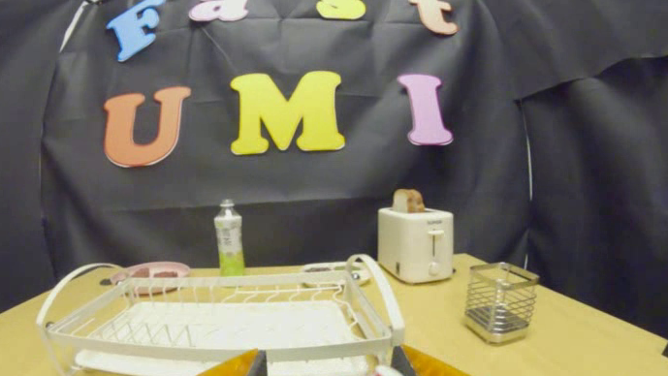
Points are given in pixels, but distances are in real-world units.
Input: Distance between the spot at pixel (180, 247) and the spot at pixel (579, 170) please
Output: Roughly 125.0 cm.
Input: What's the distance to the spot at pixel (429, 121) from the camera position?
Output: Roughly 99.9 cm.
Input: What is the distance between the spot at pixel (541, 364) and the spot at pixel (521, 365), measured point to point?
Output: Roughly 3.1 cm.
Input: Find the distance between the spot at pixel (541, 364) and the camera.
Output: Roughly 25.7 cm.
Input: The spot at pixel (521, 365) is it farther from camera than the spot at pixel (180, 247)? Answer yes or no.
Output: No.
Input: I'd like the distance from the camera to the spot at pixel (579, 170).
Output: Roughly 74.2 cm.
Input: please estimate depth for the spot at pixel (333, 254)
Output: Roughly 91.8 cm.
